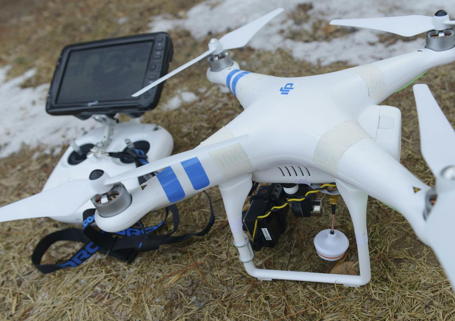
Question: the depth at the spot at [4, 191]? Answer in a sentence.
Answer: The spot at [4, 191] has a depth from the camera of 96.9 cm.

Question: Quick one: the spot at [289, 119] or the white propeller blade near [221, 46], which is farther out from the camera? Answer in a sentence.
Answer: Depth comparison of the white propeller blade near [221, 46] and the spot at [289, 119]: the farther is the white propeller blade near [221, 46].

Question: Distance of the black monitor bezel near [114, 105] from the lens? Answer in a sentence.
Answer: The camera depth at the black monitor bezel near [114, 105] is 82.3 cm.

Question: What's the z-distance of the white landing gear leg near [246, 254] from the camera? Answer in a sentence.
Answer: Relative to the camera, the white landing gear leg near [246, 254] sits at a depth of 69.8 cm.

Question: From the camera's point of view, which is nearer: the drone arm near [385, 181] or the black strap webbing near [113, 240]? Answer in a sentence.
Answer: In the depth comparison of the drone arm near [385, 181] and the black strap webbing near [113, 240], the closer one is the drone arm.

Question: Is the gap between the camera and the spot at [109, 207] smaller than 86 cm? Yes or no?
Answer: Yes.

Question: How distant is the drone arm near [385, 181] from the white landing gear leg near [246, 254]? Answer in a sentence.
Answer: A string stretched from the white landing gear leg near [246, 254] to the drone arm near [385, 181] would measure 20.7 cm.

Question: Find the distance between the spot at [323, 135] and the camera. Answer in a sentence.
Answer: The photo places the spot at [323, 135] at a depth of 60.2 cm.

